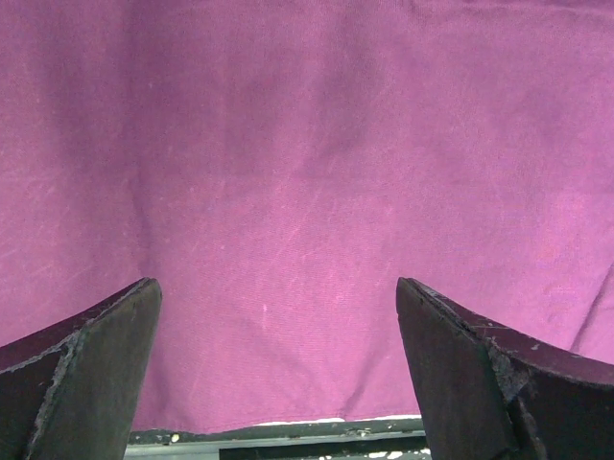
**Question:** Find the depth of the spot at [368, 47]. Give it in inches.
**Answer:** Around 7.9 in.

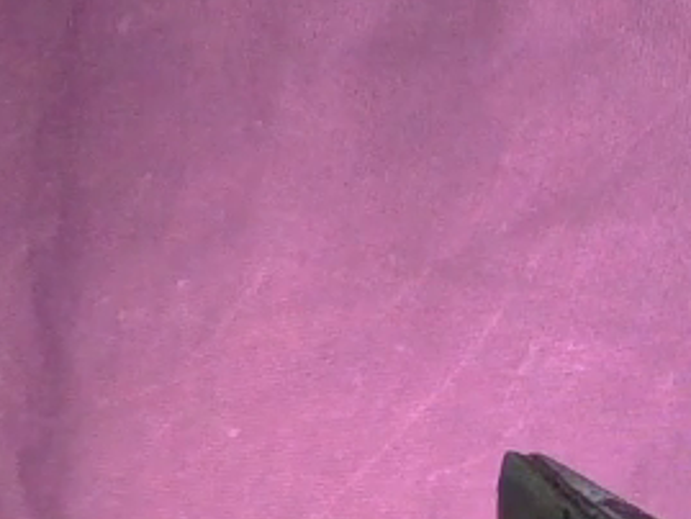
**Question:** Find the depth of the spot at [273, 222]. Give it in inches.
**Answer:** Around 9.0 in.

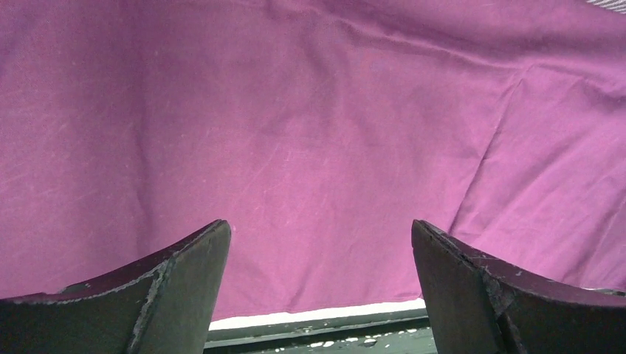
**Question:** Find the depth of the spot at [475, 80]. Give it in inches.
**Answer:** Around 11.1 in.

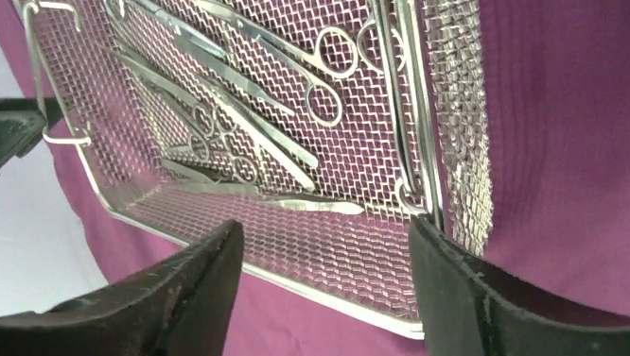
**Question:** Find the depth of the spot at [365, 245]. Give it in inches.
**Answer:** Around 9.2 in.

